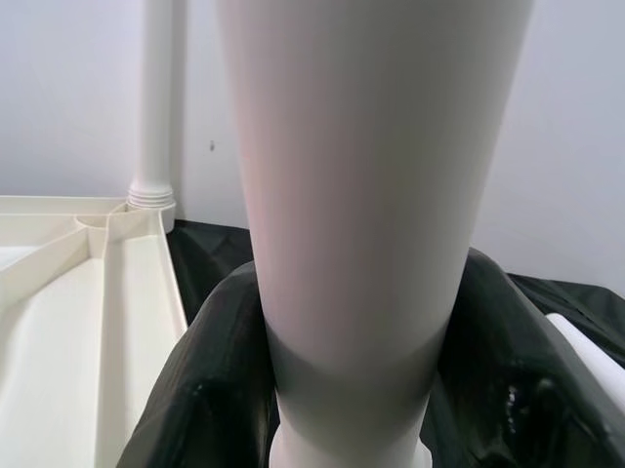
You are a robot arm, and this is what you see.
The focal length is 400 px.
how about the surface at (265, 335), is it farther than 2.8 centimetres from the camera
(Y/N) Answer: Y
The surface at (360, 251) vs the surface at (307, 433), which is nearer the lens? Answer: The surface at (360, 251)
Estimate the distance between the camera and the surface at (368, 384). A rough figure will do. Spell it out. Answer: Six centimetres
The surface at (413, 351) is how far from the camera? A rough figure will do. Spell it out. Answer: Six centimetres
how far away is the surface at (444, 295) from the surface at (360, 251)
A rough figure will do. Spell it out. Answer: Two centimetres
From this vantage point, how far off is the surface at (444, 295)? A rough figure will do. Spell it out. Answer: Six centimetres
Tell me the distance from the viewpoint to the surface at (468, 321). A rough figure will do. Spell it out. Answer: Six centimetres
